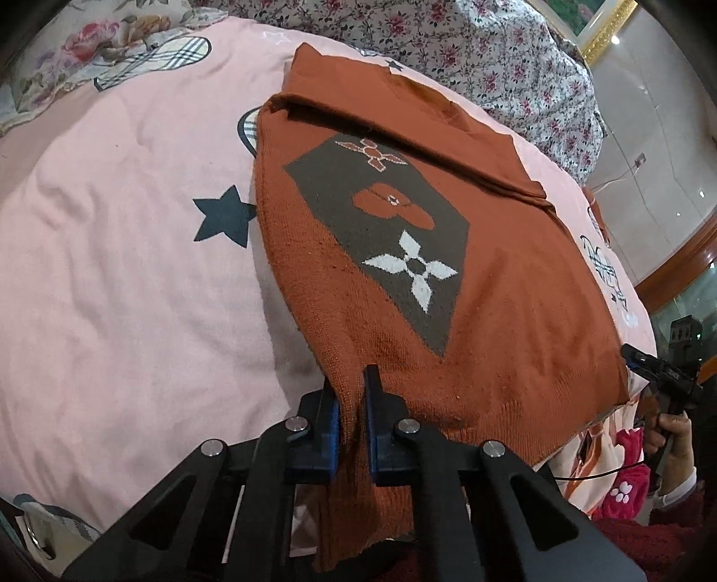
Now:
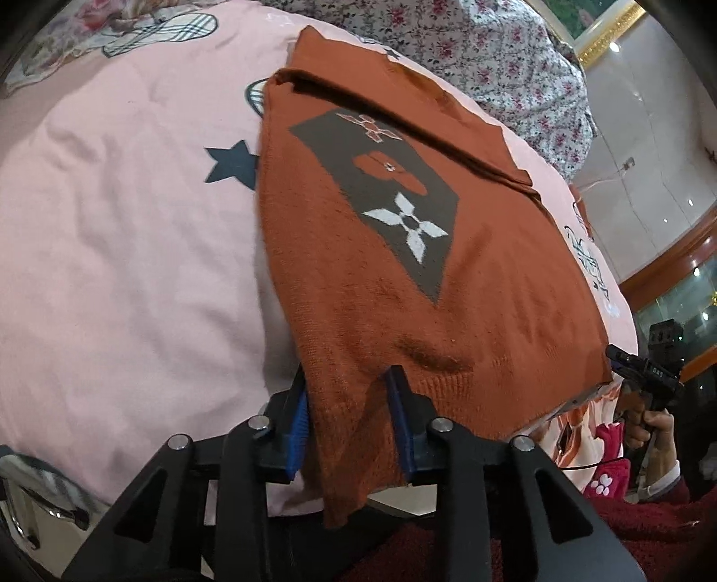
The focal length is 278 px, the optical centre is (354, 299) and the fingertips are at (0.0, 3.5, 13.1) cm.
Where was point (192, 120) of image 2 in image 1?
[180, 165]
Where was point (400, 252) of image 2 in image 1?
[404, 304]
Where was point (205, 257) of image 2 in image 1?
[198, 332]
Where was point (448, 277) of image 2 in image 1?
[456, 324]
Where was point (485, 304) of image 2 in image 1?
[496, 346]
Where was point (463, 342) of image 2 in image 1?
[469, 397]
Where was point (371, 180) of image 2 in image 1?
[372, 220]
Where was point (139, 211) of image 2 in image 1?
[129, 277]
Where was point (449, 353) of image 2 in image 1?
[452, 411]
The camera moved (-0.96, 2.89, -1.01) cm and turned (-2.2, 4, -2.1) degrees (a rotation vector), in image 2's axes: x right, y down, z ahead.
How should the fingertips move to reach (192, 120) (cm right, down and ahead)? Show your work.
Same point in image 1: (180, 165)
Lens distortion: too large to triangulate
Depth by eye: about 15.3 cm
Right of the camera: about -12.5 cm
Down from the camera: about -13.8 cm
From the fingertips = (right, down, depth) - fingertips = (-12.5, -13.8, 15.3) - (0.0, 3.5, 13.1) = (-12.5, -17.3, 2.2) cm
Between the fingers? no
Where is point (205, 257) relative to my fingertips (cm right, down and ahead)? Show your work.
Same point in image 1: (198, 332)
Lens distortion: too large to triangulate
Depth by eye: about 12.4 cm
Right of the camera: about -7.5 cm
Down from the camera: about -2.1 cm
From the fingertips = (right, down, depth) - fingertips = (-7.5, -2.1, 12.4) - (0.0, 3.5, 13.1) = (-7.5, -5.6, -0.7) cm
Between the fingers? no
